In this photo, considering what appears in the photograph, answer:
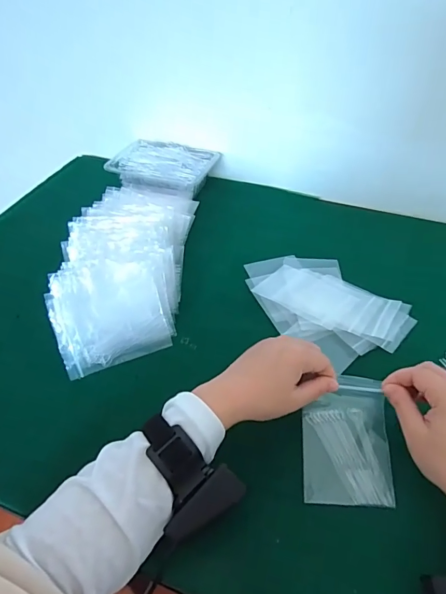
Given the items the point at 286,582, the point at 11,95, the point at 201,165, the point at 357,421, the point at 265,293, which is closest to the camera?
the point at 357,421

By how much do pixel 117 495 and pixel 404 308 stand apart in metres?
0.40

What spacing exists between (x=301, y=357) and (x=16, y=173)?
1.00 meters

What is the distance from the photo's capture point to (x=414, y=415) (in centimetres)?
35.8

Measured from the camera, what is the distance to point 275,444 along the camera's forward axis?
1.575 feet

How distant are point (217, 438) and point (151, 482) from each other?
66mm

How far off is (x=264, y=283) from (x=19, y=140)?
2.731ft

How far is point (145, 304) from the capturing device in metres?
0.47

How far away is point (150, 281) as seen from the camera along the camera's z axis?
1.554 ft

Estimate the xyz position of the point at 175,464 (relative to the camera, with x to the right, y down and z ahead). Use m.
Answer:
(-0.039, 0.137, 0.331)

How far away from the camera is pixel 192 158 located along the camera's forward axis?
705 mm

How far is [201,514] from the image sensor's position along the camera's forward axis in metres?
0.35

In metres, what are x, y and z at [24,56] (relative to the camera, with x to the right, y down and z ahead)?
(-0.450, -0.543, 0.913)

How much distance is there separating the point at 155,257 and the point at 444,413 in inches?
13.41

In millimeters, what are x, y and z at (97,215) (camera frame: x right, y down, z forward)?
(-174, -113, 561)

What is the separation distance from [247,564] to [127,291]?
1.080 feet

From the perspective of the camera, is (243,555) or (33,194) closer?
(243,555)

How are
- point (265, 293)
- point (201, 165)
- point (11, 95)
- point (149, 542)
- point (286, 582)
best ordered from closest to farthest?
point (149, 542), point (286, 582), point (265, 293), point (201, 165), point (11, 95)

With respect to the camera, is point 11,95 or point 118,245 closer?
point 118,245

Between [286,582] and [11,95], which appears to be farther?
[11,95]

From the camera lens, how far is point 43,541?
29.8 centimetres

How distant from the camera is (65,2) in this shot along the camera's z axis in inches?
35.39

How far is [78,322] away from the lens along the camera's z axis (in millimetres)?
453
